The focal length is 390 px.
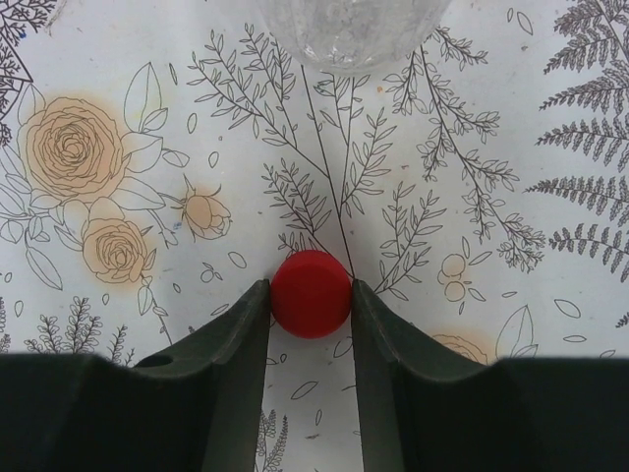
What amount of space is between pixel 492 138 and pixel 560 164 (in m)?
0.028

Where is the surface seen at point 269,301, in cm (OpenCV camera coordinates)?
(-1.6, 2.2, 14.0)

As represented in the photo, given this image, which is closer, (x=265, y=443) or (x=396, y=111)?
(x=396, y=111)

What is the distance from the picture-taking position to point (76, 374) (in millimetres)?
34

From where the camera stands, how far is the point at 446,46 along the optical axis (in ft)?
0.458

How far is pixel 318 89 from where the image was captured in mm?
143

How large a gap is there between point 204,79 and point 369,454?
0.135m

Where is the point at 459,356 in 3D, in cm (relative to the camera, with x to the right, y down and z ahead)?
(3.0, 2.4, 7.9)

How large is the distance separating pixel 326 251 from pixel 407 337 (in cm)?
6.6

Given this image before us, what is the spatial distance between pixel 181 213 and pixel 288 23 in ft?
0.267

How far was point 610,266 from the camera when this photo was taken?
150 mm

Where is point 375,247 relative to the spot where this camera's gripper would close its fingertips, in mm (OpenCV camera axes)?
(25, -16, 1)

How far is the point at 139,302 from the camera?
0.510 feet

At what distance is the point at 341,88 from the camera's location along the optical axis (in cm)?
14.2

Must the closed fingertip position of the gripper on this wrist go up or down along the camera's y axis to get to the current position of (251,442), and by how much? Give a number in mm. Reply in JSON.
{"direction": "down", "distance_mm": 34}

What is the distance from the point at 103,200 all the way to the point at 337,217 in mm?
92

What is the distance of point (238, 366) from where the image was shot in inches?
3.30

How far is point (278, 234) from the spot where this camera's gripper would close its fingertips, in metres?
0.025

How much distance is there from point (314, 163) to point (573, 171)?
0.322ft

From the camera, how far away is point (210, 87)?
143 millimetres

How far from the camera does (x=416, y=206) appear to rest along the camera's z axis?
148 mm

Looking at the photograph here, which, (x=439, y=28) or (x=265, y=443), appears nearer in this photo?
(x=439, y=28)

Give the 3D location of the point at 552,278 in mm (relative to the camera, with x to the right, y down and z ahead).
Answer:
(94, 15, 151)

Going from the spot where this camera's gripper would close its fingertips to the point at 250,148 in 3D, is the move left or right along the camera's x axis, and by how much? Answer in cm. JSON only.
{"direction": "left", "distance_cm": 2.3}
